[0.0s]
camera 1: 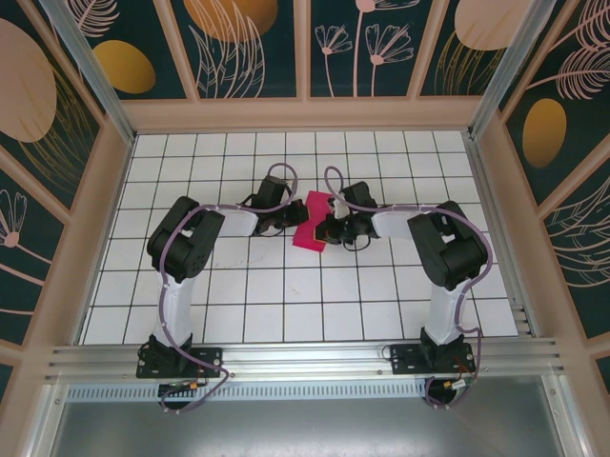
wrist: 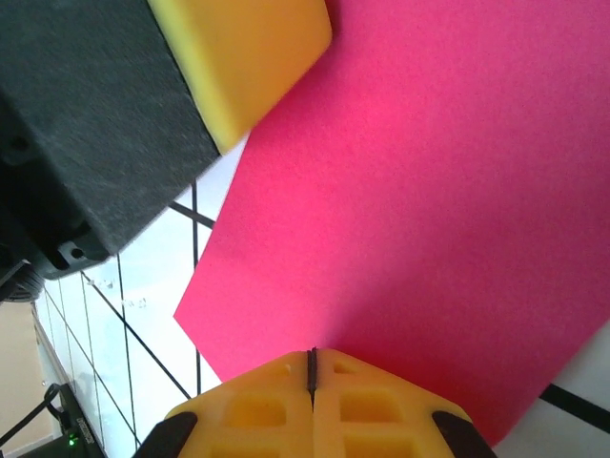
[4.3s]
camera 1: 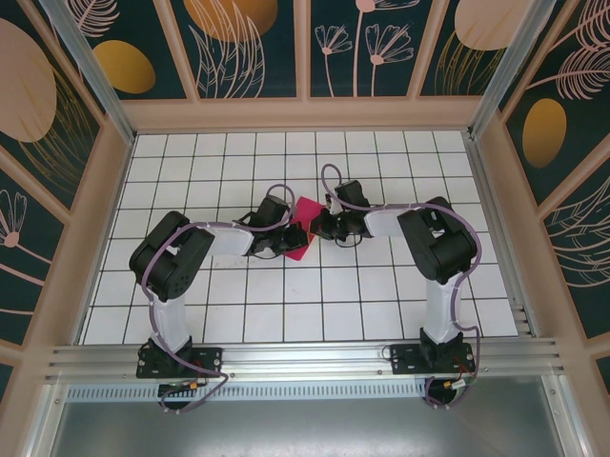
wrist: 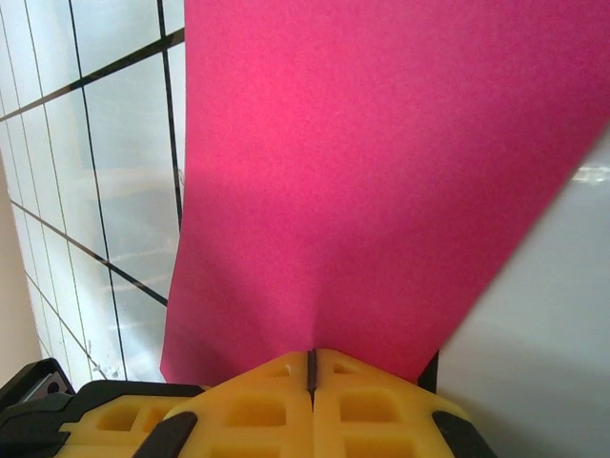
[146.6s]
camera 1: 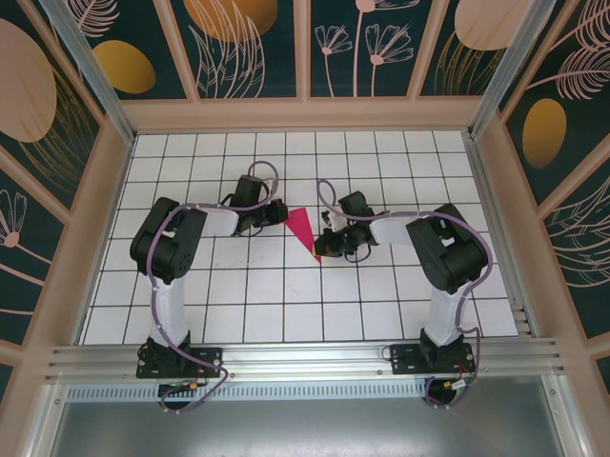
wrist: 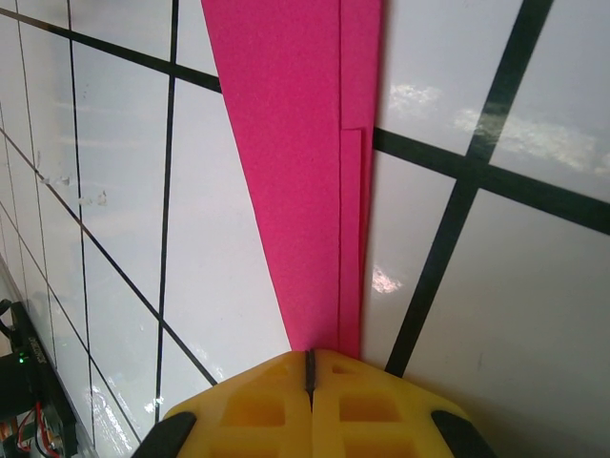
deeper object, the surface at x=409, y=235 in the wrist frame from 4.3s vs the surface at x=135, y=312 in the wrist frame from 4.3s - the surface at x=135, y=312 in the wrist frame from 4.3s
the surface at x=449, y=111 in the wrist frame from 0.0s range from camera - 72 millimetres
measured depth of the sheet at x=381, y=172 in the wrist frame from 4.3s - 72 millimetres
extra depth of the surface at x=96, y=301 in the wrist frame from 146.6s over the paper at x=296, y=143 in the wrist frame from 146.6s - 142 millimetres
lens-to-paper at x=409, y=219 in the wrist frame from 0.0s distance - 83 millimetres
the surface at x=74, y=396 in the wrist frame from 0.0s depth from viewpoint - 466 millimetres
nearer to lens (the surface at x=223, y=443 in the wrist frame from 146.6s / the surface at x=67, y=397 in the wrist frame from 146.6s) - the surface at x=223, y=443 in the wrist frame from 146.6s
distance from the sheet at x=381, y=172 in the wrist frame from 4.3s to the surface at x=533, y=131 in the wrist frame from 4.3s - 26 millimetres
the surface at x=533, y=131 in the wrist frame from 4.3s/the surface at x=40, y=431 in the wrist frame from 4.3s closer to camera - the surface at x=533, y=131 in the wrist frame from 4.3s
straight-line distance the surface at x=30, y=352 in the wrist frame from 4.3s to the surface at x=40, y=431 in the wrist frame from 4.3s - 597 millimetres
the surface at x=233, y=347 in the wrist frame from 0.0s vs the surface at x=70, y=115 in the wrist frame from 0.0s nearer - the surface at x=70, y=115 in the wrist frame from 0.0s
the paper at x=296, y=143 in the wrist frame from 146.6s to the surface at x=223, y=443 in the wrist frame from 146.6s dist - 59 millimetres
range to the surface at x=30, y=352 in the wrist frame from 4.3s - 570 millimetres
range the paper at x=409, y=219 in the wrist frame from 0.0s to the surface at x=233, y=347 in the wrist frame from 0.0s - 97 millimetres
